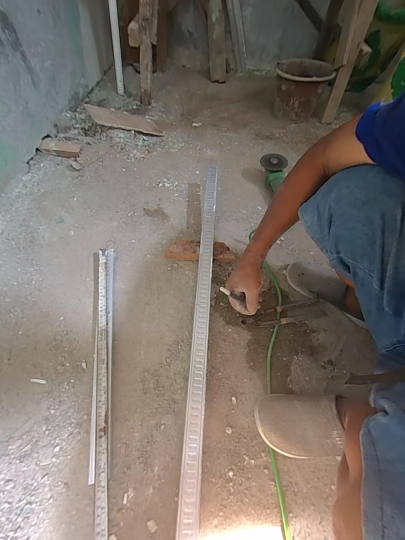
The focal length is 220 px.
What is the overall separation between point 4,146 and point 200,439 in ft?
3.22

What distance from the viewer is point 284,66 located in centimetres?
101.1

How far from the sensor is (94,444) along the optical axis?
394 mm

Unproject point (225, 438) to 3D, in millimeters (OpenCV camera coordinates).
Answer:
(44, 330, 429)

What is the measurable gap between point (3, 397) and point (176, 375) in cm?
34.0

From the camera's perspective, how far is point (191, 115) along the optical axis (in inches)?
44.81

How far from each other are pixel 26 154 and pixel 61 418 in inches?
34.05

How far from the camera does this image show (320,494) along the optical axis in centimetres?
39.1

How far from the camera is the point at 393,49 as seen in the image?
3.669 feet

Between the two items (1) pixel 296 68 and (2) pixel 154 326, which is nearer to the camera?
(2) pixel 154 326

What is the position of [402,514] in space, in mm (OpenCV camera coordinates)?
(115, 140, 126)

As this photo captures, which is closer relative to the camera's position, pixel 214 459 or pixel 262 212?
pixel 214 459

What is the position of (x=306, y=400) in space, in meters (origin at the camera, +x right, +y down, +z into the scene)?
(0.198, 0.250, 0.418)

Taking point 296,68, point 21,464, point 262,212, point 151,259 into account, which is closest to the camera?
point 21,464

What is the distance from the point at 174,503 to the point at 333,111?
1.54m

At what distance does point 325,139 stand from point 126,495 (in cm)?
68.7

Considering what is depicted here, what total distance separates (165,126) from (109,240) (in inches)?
28.31

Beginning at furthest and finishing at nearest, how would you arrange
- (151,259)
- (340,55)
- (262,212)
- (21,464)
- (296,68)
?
1. (296,68)
2. (340,55)
3. (262,212)
4. (151,259)
5. (21,464)

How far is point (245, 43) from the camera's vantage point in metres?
1.25

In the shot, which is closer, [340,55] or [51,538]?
[51,538]

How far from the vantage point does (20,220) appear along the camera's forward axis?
68.3 cm

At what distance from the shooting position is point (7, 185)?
71.2 centimetres

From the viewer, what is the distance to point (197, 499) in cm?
35.9
